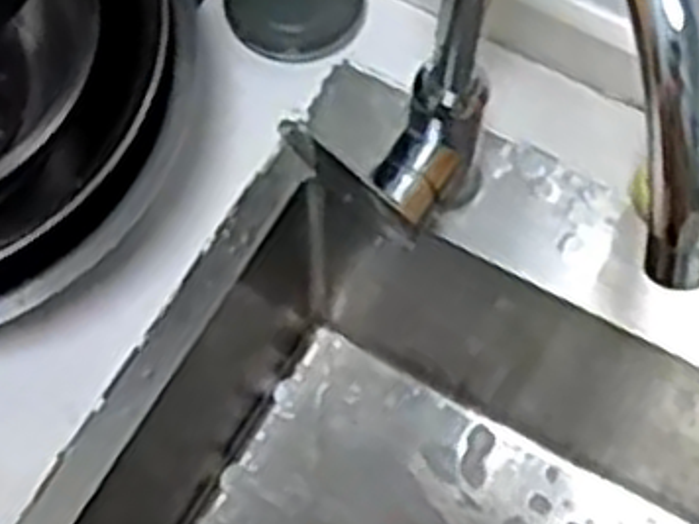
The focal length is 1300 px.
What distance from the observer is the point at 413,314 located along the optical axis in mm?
914

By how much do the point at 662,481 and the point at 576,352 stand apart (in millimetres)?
101

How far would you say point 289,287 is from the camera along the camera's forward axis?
838 mm

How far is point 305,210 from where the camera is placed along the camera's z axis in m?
0.78

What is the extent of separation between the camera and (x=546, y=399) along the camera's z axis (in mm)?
896

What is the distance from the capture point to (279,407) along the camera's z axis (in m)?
0.89

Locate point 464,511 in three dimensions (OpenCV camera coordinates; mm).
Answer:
(76, 167, 871)

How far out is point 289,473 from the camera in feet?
2.85

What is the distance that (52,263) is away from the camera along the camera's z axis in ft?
1.99

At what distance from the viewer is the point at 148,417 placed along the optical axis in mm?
698

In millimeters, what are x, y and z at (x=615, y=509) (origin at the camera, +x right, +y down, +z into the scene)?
(179, 168, 889)

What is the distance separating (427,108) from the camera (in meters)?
0.68

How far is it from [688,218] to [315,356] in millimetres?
516

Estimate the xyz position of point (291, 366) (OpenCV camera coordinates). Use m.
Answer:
(-0.041, 0.073, 0.902)
